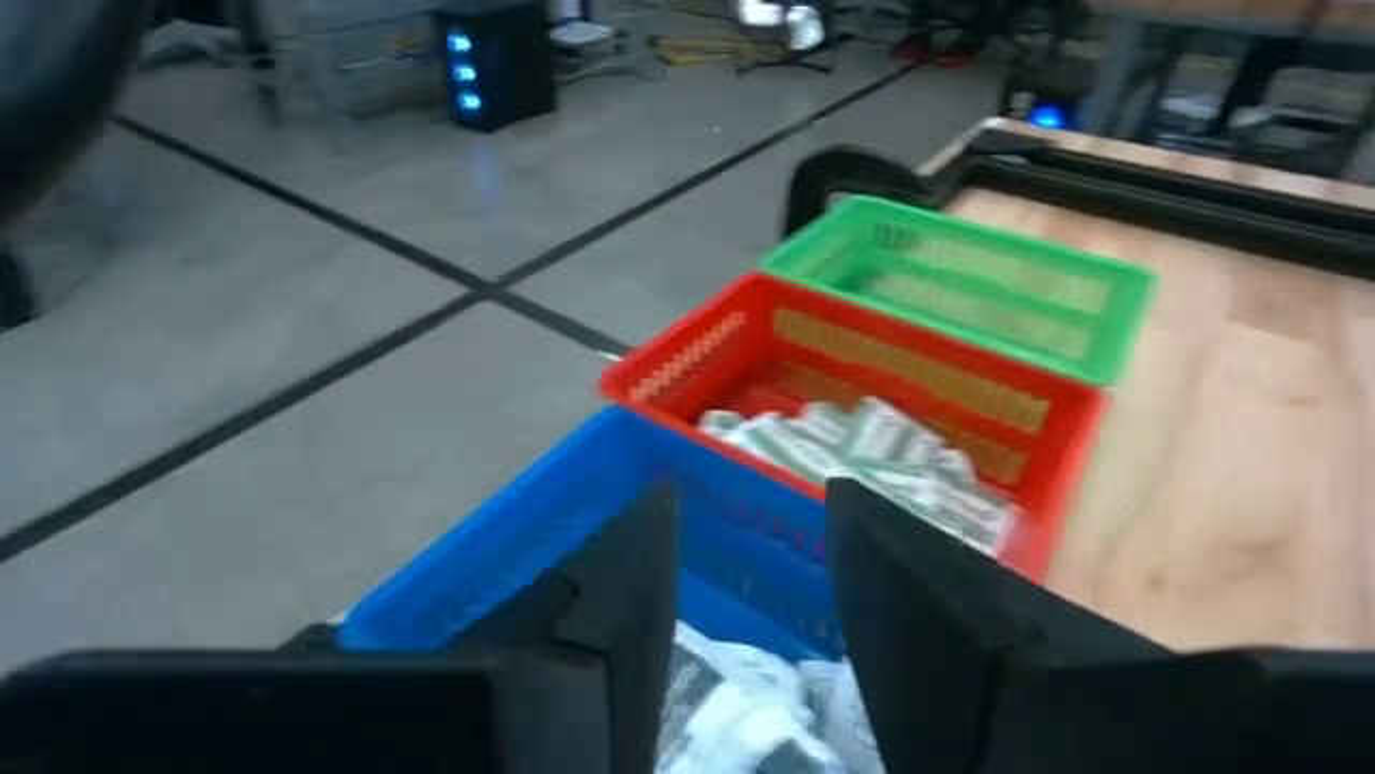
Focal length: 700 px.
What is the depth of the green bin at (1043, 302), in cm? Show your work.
Real size ~ 15.4 cm
Edge pixels: (810, 224), (1136, 332)
Size in pixels = sqrt((1136 - 810)**2 + (332 - 224)**2) = 343 px
Depth = focal length * real size / size in pixels = 700 * 15.4 / 343 = 31.4 cm
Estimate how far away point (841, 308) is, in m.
0.301
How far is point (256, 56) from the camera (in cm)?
320.6
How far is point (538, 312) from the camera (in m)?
2.031
